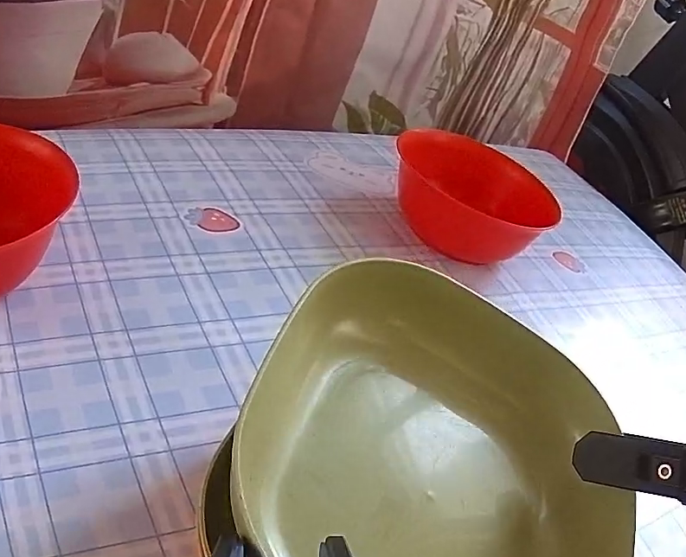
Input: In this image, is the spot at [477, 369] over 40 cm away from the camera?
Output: No.
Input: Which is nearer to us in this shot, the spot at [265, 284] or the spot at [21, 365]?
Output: Checking the spot at [265, 284] against the spot at [21, 365], the one with less depth is the spot at [21, 365].
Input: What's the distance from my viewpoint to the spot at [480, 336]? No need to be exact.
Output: Seen from the camera, the spot at [480, 336] lies at a depth of 23 cm.
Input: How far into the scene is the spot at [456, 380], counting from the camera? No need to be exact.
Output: The z-distance from the camera to the spot at [456, 380] is 23 cm.
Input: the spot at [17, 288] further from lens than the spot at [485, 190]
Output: No.
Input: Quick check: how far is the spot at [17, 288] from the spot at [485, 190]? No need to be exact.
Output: The vector from the spot at [17, 288] to the spot at [485, 190] has a length of 32 cm.
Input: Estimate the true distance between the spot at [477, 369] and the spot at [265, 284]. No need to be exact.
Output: The vector from the spot at [477, 369] to the spot at [265, 284] has a length of 14 cm.
